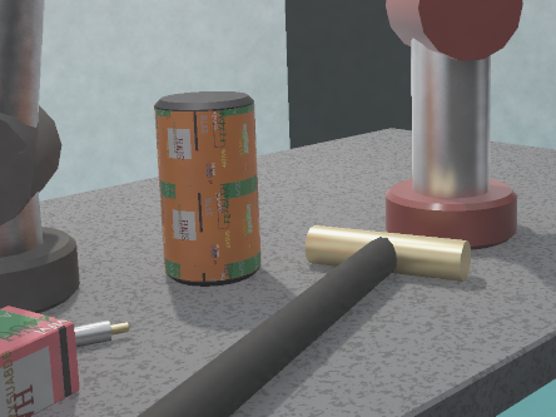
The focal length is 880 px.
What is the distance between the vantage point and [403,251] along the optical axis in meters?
0.578

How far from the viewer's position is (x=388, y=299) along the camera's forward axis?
54.8cm

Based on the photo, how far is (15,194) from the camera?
52.6 centimetres

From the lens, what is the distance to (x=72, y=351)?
43.9 cm

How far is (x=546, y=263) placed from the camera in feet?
1.971

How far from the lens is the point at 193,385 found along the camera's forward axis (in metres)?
0.389

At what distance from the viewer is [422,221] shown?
2.087 ft
